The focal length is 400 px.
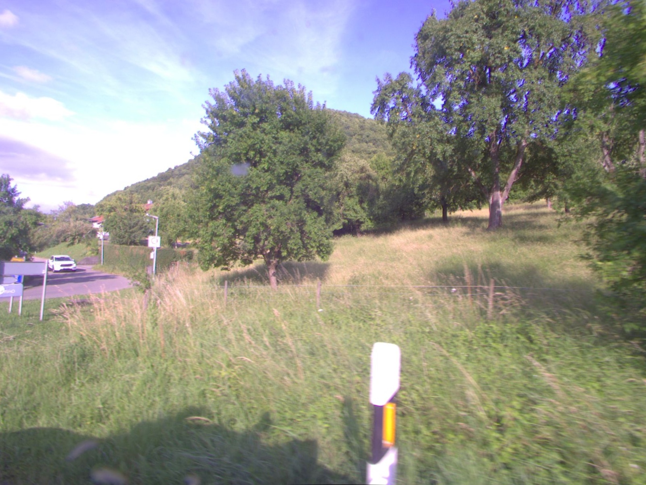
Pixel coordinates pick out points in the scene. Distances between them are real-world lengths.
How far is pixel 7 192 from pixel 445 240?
2621cm

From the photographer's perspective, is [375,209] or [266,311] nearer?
[266,311]

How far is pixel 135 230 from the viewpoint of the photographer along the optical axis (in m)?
48.0

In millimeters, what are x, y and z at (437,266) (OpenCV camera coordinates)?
(5092, 1024, 17368)

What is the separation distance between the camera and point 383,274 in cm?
1602

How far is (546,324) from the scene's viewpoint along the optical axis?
5.33m

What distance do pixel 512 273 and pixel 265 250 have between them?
29.1 feet

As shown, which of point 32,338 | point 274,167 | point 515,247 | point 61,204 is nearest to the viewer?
point 32,338

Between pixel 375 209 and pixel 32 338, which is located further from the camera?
pixel 375 209

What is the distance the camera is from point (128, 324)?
6.49m

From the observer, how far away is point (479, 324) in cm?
709

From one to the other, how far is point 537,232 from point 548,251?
6.26 metres

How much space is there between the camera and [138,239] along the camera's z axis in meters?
47.5

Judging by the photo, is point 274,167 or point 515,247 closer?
point 274,167

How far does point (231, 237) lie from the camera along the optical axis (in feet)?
46.1

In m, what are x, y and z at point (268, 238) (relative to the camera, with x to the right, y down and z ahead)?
(-2.15, -0.15, 15.82)

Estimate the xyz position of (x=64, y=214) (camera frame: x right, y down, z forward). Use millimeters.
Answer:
(-46114, -4898, 72643)

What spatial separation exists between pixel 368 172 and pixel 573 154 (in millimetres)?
16993

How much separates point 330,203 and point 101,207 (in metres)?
59.1

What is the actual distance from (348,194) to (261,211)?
24327 millimetres

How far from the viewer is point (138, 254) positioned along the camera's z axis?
3680cm

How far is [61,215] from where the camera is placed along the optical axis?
72.4 m

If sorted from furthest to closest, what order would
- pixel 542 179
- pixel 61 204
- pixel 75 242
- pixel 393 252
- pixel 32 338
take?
pixel 61 204
pixel 75 242
pixel 542 179
pixel 393 252
pixel 32 338
